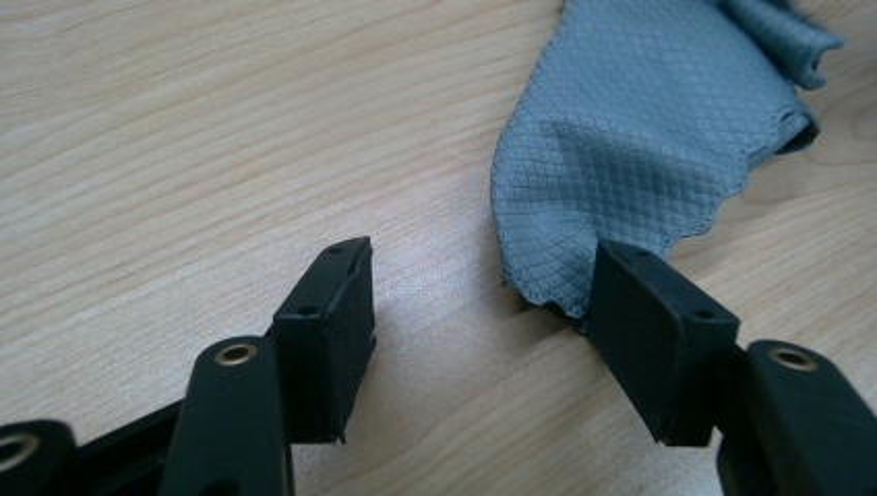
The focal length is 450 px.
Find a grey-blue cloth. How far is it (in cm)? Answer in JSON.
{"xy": [658, 108], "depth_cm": 10.2}
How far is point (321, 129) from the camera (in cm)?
14.3
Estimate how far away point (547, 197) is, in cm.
9.6
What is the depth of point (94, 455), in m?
0.06
